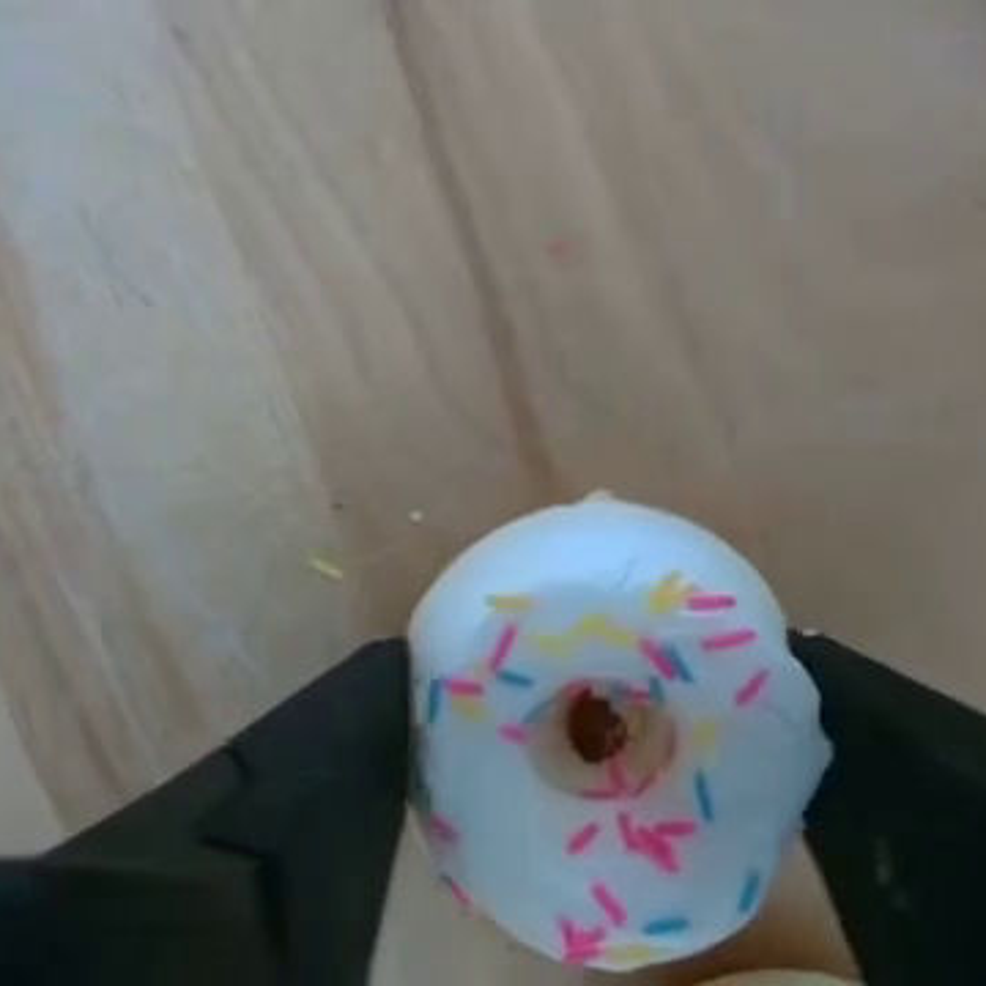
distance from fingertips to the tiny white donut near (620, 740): 18 mm
